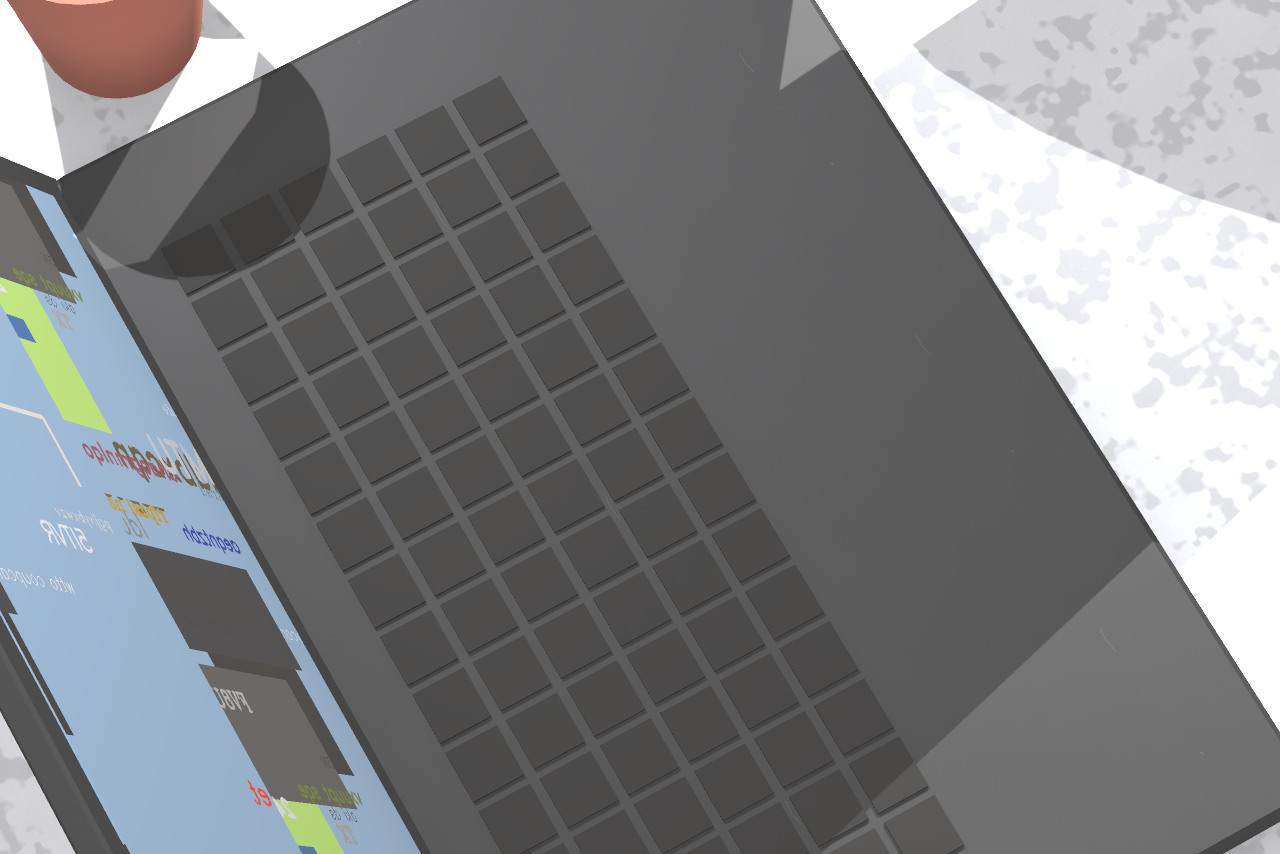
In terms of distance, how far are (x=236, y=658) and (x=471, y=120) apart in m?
0.20

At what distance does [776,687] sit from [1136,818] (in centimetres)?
10.5

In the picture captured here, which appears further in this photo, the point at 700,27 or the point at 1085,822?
the point at 700,27

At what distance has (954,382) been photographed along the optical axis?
1194mm

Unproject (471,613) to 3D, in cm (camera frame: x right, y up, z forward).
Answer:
(-4.7, -5.2, 117.0)

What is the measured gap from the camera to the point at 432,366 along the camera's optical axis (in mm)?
1194

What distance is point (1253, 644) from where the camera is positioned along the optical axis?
46.50 inches

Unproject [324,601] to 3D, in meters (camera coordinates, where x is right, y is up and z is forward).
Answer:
(-0.088, -0.049, 1.172)

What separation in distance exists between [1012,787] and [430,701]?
16.2cm

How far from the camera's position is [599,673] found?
1.16 m

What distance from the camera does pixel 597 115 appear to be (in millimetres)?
1222

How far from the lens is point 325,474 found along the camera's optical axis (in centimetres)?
118.3

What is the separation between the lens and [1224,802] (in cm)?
115.3

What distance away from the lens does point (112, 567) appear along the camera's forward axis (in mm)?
1064

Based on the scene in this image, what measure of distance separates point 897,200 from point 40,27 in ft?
0.82
